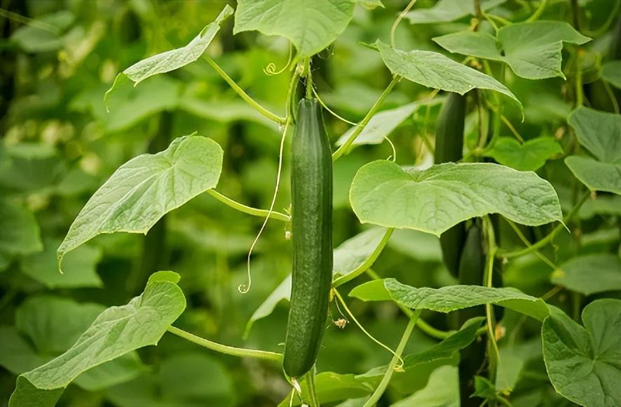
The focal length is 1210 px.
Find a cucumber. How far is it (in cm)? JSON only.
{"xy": [310, 240], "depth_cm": 127.2}
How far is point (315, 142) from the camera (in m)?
1.28
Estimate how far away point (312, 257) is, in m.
1.28
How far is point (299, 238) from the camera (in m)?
1.27
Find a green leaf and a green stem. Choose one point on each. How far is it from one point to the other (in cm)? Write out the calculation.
Green leaf: at (448, 196), depth ≈ 124.6 cm
Green stem: at (226, 348), depth ≈ 133.7 cm
Difference in the image plane ≈ 28.9 cm
Depth difference = 133.7 - 124.6 = 9.1 cm
Distance = √(difference in the image plane² + depth difference²) = √(28.9² + 9.1²) = 30.3 cm
